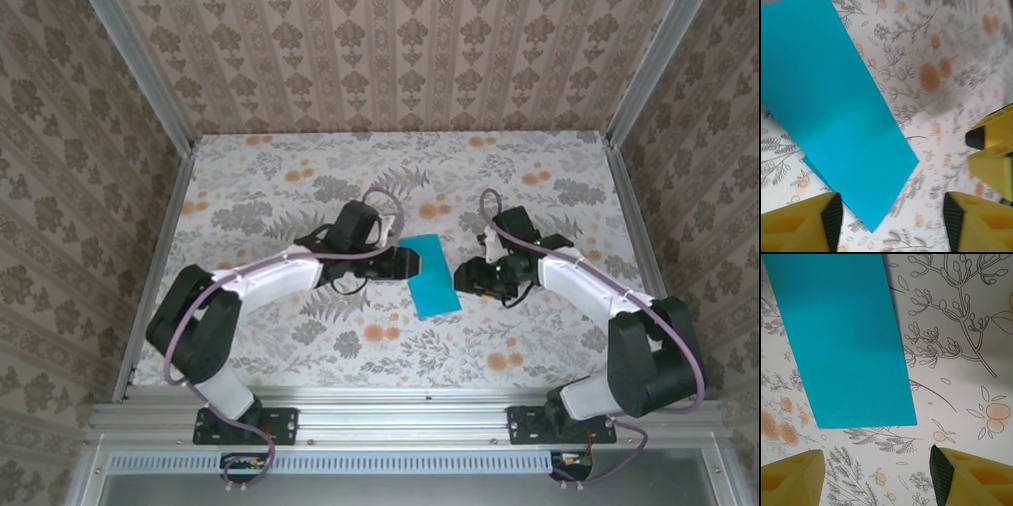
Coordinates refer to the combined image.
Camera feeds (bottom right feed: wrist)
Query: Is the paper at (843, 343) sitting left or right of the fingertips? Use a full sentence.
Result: Horizontally, the paper at (843, 343) is offset from the gripper to the left.
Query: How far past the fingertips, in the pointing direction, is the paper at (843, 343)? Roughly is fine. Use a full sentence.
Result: In the pointing direction, the distance still to close between the jaws and the paper at (843, 343) is 90 mm.
